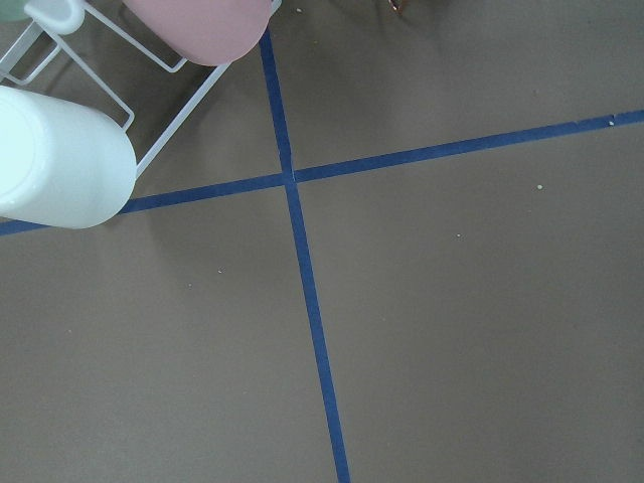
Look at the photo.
Question: Any idea how far the surface at (61,443) is from the surface at (582,155)?
Answer: approximately 473 mm

Question: Is the surface at (256,465) less than 900 mm out from the lens?
Answer: yep

Question: How far is the surface at (582,155) from where the picture was taken?
Answer: approximately 373 mm

Question: The surface at (285,206) is less than 200 mm from camera, true?
Answer: nope

Question: Let me know the depth of the surface at (574,69).
Answer: approximately 370 mm

Question: Let me check the distance from the surface at (285,206) to the surface at (256,465).
Answer: approximately 208 mm

Question: Estimate, in the real 3D scene, the distance from the surface at (574,69) to the surface at (447,395).
Answer: approximately 279 mm

